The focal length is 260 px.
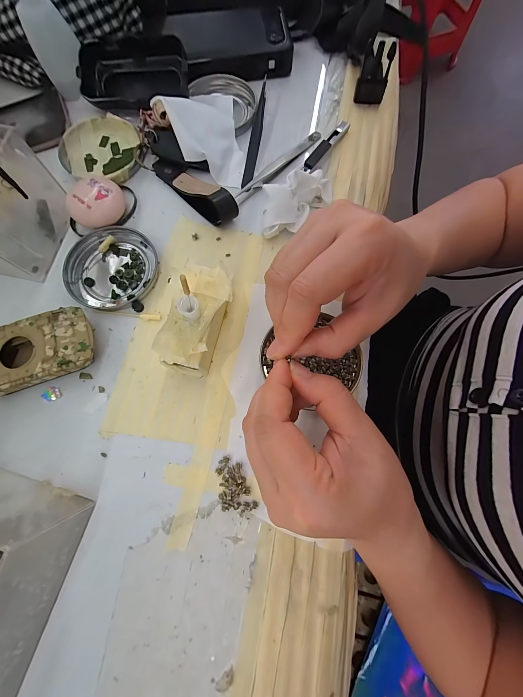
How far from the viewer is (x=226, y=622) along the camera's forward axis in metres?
0.173

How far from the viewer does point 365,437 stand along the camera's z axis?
0.138 metres

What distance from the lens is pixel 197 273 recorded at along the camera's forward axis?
0.655 feet

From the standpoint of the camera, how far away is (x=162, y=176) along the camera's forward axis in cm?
25.5

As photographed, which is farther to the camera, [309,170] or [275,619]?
[309,170]

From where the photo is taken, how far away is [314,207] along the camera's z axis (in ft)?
0.830

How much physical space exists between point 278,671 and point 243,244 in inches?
12.24

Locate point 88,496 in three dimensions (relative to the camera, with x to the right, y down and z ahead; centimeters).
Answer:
(-12.7, 10.8, 19.0)

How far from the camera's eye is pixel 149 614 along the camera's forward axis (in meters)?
0.175

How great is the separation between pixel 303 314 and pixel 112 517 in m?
0.197

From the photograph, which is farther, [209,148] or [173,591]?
[209,148]

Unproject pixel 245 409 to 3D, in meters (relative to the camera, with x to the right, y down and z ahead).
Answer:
(-0.013, 0.048, 0.206)

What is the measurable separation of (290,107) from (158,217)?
202mm

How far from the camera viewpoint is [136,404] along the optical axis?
20.7 centimetres

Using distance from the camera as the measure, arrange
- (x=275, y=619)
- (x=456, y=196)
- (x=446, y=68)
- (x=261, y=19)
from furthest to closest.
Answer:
(x=446, y=68), (x=261, y=19), (x=456, y=196), (x=275, y=619)

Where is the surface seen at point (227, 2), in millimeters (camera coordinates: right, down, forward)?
(-43, -435, 327)

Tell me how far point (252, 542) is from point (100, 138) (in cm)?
40.3

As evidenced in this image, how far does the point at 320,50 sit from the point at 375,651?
0.802 m

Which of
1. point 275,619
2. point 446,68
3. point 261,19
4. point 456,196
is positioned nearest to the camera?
point 275,619

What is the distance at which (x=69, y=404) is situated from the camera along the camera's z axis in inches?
8.17

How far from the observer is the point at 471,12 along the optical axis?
131.6 cm

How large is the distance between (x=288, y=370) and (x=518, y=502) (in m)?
0.157

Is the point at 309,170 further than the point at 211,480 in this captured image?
Yes
